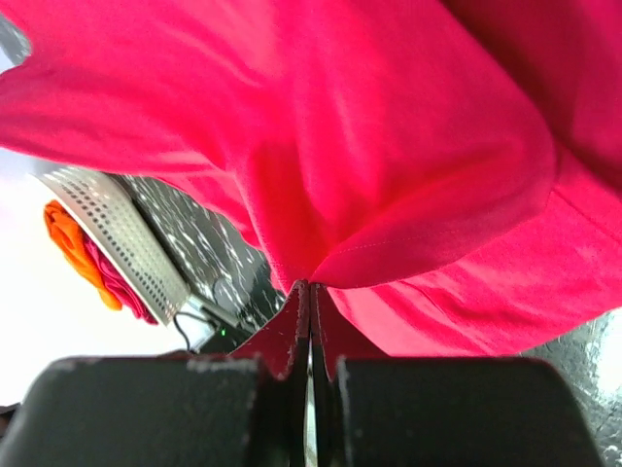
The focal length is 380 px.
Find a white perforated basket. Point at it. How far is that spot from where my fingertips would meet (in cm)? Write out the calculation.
Where the fingertips would meet: at (310, 287), depth: about 14.9 cm
White perforated basket: at (118, 234), depth: about 60.0 cm
Forward = object depth - fingertip depth = 60.0 - 14.9 = 45.1 cm
Right of the fingertips: about -31.0 cm
Down from the fingertips: about -2.4 cm
Straight-line distance = sqrt(forward^2 + right^2 + down^2) = sqrt(45.1^2 + (-31.0)^2 + (-2.4)^2) = 54.8 cm
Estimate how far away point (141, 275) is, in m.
0.645
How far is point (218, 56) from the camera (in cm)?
23.0
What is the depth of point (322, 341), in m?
0.086
